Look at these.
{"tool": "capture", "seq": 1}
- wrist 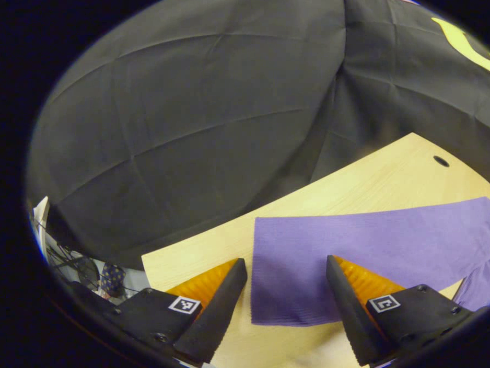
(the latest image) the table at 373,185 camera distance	20.9 cm
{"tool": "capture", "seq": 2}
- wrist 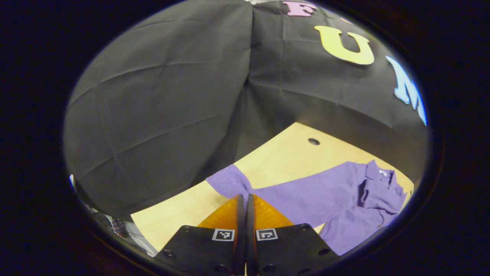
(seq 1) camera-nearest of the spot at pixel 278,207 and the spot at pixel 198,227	the spot at pixel 278,207
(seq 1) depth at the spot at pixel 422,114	32.7 cm
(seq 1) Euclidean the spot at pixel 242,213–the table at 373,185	68.4 cm
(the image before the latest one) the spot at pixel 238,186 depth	73.8 cm
